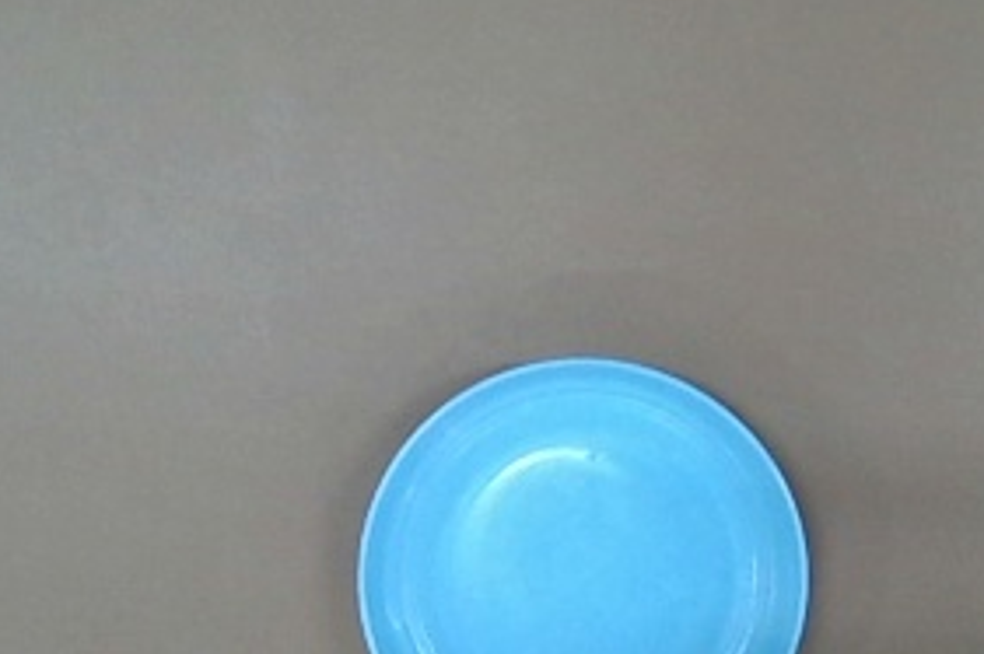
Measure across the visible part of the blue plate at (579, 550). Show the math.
True size ~ 19.9 cm
Edge pixels: (362, 580), (807, 580)
Size in the image = 807 - 362 = 445 px
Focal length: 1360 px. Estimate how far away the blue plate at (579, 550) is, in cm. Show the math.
Distance = focal length * true size / size in the image = 1360 * 19.9 / 445 = 60.8 cm
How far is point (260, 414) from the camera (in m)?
0.620
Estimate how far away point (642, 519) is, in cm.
62.3
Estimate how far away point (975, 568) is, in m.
0.632
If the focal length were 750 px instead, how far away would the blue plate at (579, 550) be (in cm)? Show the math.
Distance = focal length * true size / size in the image = 750 * 19.9 / 445 = 33.5 cm
